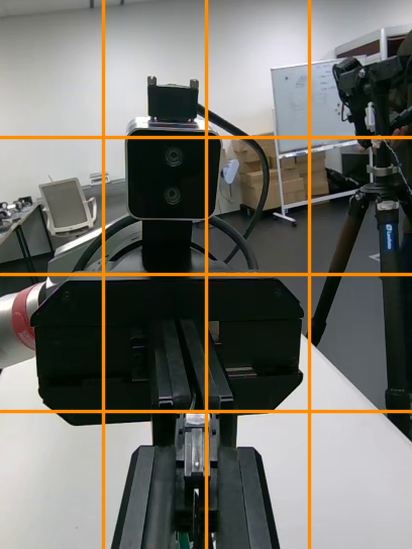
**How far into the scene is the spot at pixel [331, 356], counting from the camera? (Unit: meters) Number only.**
2.14

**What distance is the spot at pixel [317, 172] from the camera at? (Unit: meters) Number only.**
4.72

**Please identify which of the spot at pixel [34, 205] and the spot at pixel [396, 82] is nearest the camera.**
spot at pixel [396, 82]

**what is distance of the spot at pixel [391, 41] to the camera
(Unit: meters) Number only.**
4.47

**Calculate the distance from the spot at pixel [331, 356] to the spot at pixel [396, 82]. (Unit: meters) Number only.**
1.61

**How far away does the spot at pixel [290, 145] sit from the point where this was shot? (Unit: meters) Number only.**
4.46

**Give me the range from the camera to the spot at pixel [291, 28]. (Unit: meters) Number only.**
4.73

